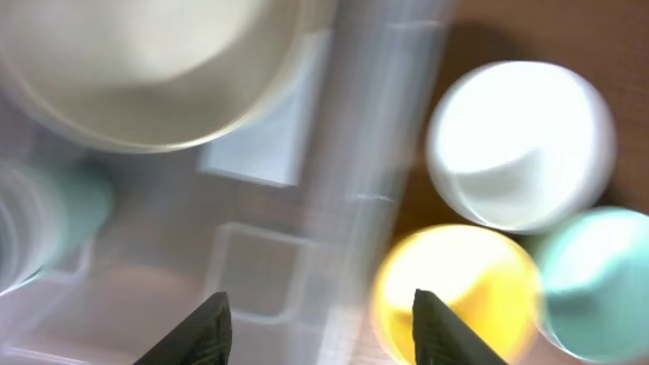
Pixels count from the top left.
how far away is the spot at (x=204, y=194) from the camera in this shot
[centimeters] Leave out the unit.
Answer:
30.7
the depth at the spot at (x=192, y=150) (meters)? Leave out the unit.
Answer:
0.300
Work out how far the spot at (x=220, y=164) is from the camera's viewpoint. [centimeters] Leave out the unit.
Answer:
30.3
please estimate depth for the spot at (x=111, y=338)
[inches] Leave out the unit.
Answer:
12.4
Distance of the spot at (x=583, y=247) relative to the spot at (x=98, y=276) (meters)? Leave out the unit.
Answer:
0.411
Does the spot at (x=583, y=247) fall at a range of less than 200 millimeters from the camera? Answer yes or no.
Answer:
no
